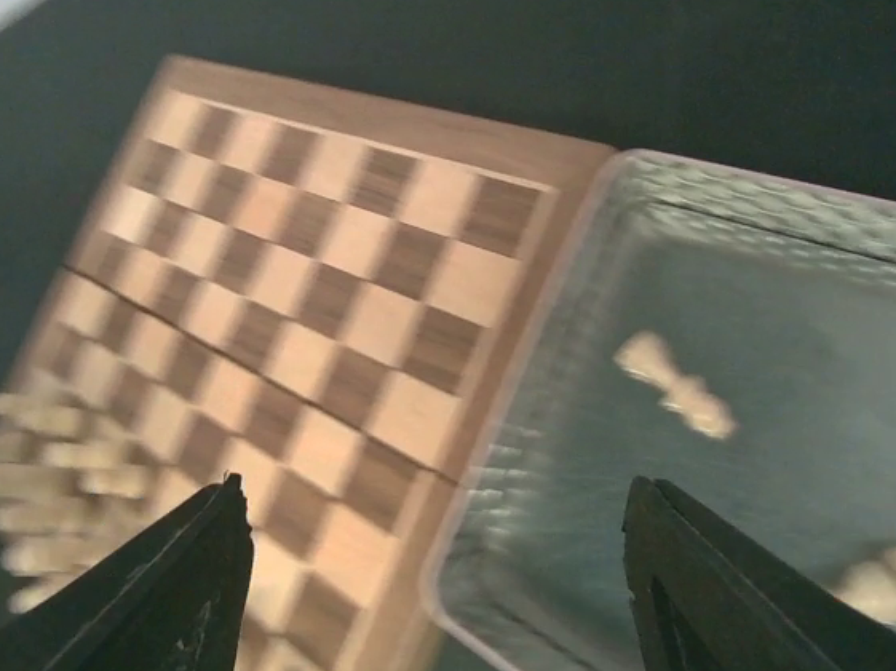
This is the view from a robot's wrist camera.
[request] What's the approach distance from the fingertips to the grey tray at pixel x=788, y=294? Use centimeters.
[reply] I'd say 12.9 cm.
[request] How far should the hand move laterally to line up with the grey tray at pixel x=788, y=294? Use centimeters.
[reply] That's 12.6 cm right.
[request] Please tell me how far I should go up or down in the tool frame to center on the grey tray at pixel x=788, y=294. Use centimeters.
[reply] You'd move 2.3 cm down.
